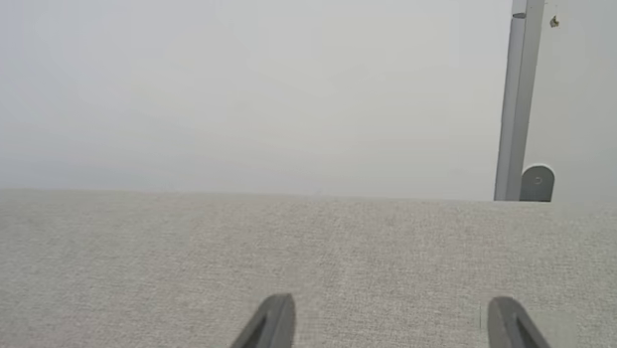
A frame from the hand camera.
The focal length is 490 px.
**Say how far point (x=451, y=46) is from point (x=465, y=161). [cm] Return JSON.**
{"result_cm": 14.6}

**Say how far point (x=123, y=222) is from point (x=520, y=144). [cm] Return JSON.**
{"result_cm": 48.6}

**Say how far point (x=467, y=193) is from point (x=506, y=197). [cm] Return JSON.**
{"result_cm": 6.5}

